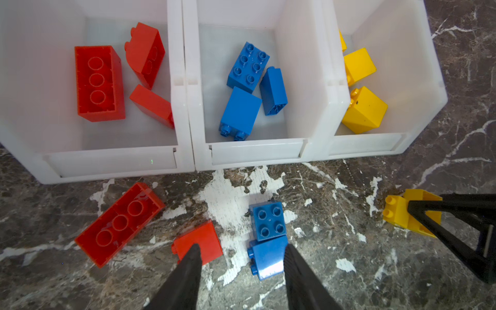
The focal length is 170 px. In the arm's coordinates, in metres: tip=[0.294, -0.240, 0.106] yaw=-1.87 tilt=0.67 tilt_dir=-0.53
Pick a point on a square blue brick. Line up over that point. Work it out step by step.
Square blue brick: at (268, 220)
Spot straight below the gripper: (223, 222)
Error right in the picture ≈ 0.044 m
Error up in the picture ≈ 0.003 m
Picture right, in the arm's axes = (cos(yaw), sin(yaw)) = (cos(-1.87), sin(-1.87)) = (-0.295, -0.956)
Picture up, in the arm's axes = (-sin(yaw), cos(yaw)) = (0.956, -0.295)
Move = error right × picture right + error up × picture up = 0.044 × (-0.295, -0.956) + 0.003 × (0.956, -0.295) = (-0.010, -0.043) m
Target = tip + move = (0.294, -0.240) + (-0.010, -0.043) = (0.284, -0.283) m
Distance to move = √((-0.010)² + (-0.043)²) = 0.044 m
Lined up to begin with (within 0.02 m)? 0.044 ≥ 0.02, so no
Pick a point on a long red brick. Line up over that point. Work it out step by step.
Long red brick: at (119, 224)
Spot straight below the gripper: (223, 222)
Error right in the picture ≈ -0.094 m
Error up in the picture ≈ 0.003 m
Picture right, in the arm's axes = (cos(yaw), sin(yaw)) = (cos(-1.87), sin(-1.87)) = (-0.295, -0.956)
Picture up, in the arm's axes = (-sin(yaw), cos(yaw)) = (0.956, -0.295)
Move = error right × picture right + error up × picture up = -0.094 × (-0.295, -0.956) + 0.003 × (0.956, -0.295) = (0.031, 0.089) m
Target = tip + move = (0.294, -0.240) + (0.031, 0.089) = (0.325, -0.151) m
Distance to move = √(0.031² + 0.089²) = 0.094 m
Lined up to begin with (within 0.02 m)? 0.094 ≥ 0.02, so no
